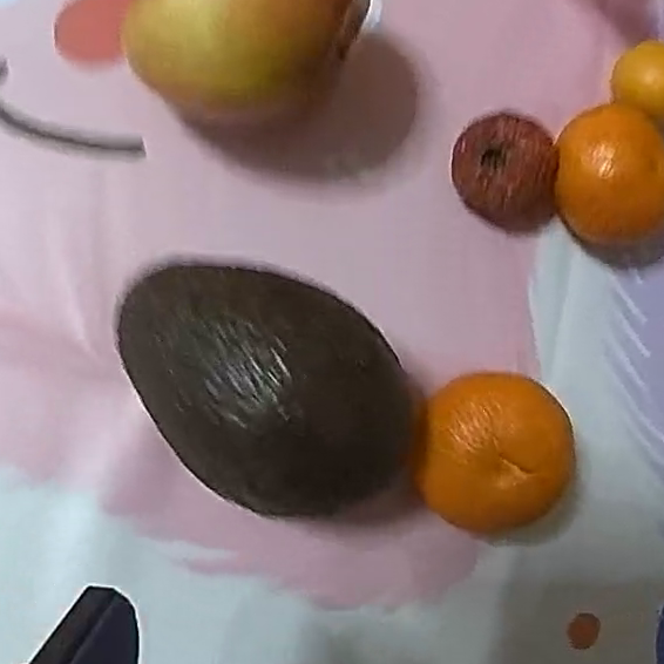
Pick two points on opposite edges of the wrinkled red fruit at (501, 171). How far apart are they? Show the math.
Actual span ≈ 3.2 cm
Edges: (449, 168), (555, 175)
Apparent span = √((555 - 449)² + (175 - 168)²) = 106 px
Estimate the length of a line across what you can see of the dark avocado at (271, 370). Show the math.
Actual span ≈ 5.8 cm
Edges: (258, 514), (280, 272)
Apparent span = √((280 - 258)² + (514 - 272)²) = 243 px
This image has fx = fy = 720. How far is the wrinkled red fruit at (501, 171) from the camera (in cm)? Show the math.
Distance from the camera = focal length × actual span / apparent span = 720 × 3.2 / 106 = 21.7 cm
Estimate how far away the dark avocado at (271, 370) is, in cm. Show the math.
Distance from the camera = focal length × actual span / apparent span = 720 × 5.8 / 243 = 17.2 cm
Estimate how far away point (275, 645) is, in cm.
20.1
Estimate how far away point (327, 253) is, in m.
0.213
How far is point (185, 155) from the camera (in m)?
0.205
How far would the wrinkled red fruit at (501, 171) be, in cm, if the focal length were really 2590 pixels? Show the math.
Distance from the camera = focal length × actual span / apparent span = 2590 × 3.2 / 106 = 78.2 cm
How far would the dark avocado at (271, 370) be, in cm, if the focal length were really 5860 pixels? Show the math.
Distance from the camera = focal length × actual span / apparent span = 5860 × 5.8 / 243 = 139.9 cm
